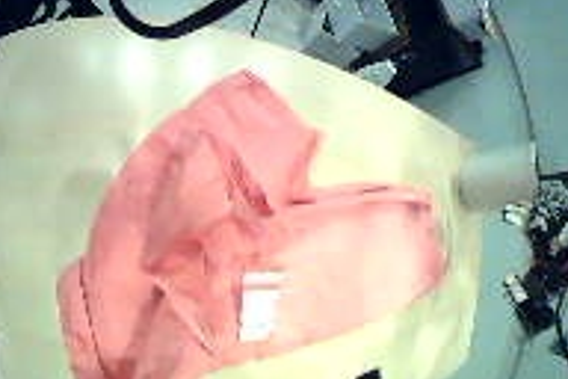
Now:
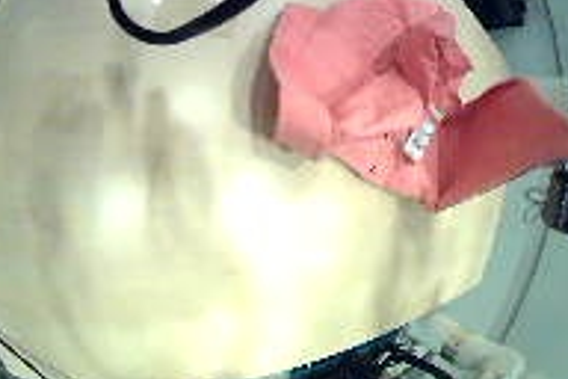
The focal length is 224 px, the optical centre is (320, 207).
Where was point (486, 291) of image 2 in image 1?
[485, 349]
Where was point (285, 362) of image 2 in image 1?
out of view
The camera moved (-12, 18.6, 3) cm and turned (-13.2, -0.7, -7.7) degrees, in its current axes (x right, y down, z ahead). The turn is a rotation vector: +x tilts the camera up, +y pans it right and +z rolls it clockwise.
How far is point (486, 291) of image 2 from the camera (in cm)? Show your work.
Match in image 1: (485, 349)
Lens distortion: too large to triangulate
Depth by eye: about 101.0 cm
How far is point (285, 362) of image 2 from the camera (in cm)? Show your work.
Match in image 1: out of view, so can't triangulate
Depth by eye: about 29.6 cm
